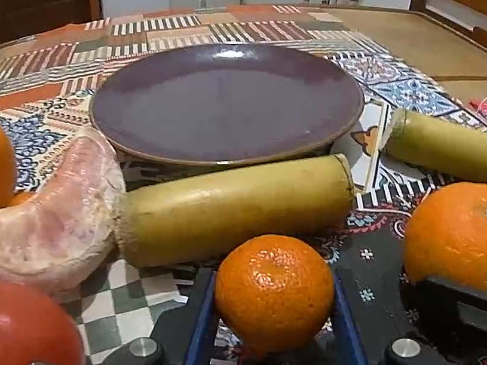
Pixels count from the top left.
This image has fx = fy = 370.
Ranking the dark purple plate and the orange at (273, 284) by distance from the camera, which comes out farther? Reply in plain English. -> Between the dark purple plate and the orange at (273, 284), the object deeper in the scene is the dark purple plate.
How wide is the orange at (273, 284), so I know how far to open the claw (centimeters)? Reply in plain English. -> Side to side, the width of the orange at (273, 284) is about 3.4 cm.
